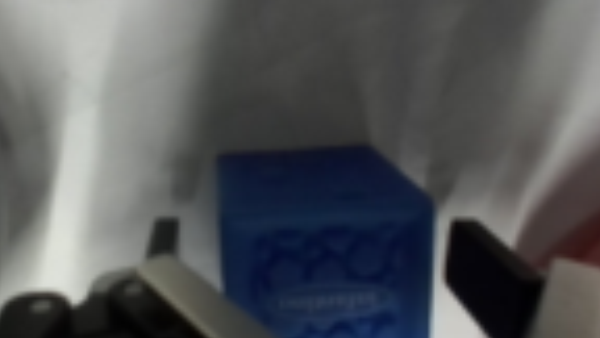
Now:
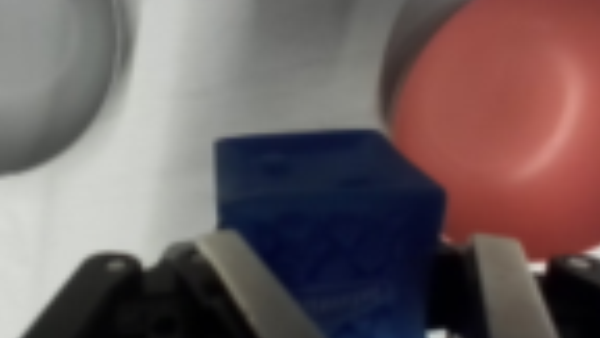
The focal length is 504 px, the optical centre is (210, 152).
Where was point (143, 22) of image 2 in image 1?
[69, 156]
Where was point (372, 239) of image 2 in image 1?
moved
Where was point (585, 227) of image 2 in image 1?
out of view
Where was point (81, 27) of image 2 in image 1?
out of view
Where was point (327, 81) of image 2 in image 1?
hidden
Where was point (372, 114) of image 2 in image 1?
hidden
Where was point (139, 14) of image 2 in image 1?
[61, 140]
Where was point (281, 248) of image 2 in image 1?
moved
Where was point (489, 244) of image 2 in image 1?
on the gripper
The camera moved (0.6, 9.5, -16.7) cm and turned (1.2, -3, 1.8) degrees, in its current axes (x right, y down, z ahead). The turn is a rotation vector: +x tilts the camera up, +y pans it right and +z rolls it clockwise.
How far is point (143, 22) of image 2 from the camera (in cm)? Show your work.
Same point in image 1: (69, 156)
Lens distortion: small
Without the rotation = (69, 156) rotated by (-1.2, 3, -1.8) degrees = (97, 170)
Parallax in y = 170 - 22 = 148 px
Pixels from centre = 170 - 152 = 18 px
Depth = (focal length * move down - pixels from centre * move ahead) / parallax = (504 * 9.5 - 18 * (-16.7)) / 148 = (4788 - (-300.6)) / 148 = 5088.6 / 148 = 34.4 cm
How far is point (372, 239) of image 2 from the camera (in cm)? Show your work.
Same point in image 1: it moved, so can't triangulate
Depth by eye ≈ 12.2 cm
